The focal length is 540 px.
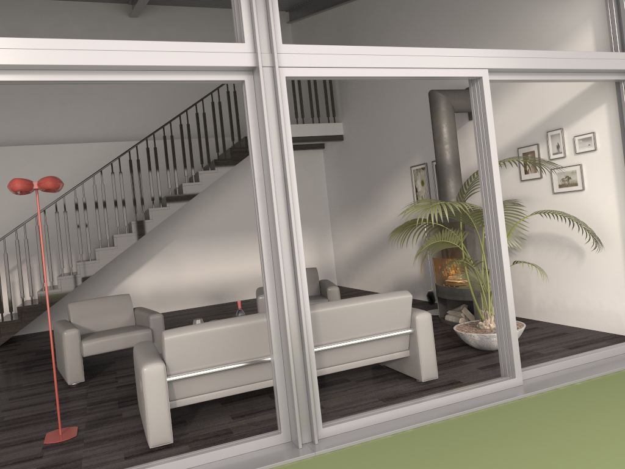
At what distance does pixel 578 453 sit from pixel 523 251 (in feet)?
11.0

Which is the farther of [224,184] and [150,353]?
[224,184]

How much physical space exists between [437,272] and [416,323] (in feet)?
8.25

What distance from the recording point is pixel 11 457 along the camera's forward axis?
11.3 ft

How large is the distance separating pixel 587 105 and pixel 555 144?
489mm

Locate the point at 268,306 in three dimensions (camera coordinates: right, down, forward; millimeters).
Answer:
(-260, 545, 3179)

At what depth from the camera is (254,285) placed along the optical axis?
393 inches

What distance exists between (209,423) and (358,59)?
2605mm

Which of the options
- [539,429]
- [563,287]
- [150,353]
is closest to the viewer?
[539,429]

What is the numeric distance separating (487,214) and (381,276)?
516 centimetres

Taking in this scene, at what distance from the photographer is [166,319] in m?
8.59

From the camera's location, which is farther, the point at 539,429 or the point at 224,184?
the point at 224,184

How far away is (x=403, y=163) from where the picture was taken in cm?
791

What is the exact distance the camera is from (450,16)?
6612mm

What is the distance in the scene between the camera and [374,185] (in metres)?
8.80

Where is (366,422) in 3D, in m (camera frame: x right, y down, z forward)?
(0.33, 1.27, 3.28)

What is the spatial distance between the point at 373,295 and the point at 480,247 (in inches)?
85.8

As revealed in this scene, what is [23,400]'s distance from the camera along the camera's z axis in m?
4.73

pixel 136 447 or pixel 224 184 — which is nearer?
pixel 136 447

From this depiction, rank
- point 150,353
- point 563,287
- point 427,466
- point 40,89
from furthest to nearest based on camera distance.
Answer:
point 40,89 > point 563,287 > point 150,353 > point 427,466

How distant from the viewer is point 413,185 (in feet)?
25.2

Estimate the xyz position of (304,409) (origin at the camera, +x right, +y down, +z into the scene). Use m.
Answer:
(-0.05, 1.14, 3.14)

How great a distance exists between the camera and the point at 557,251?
17.7ft
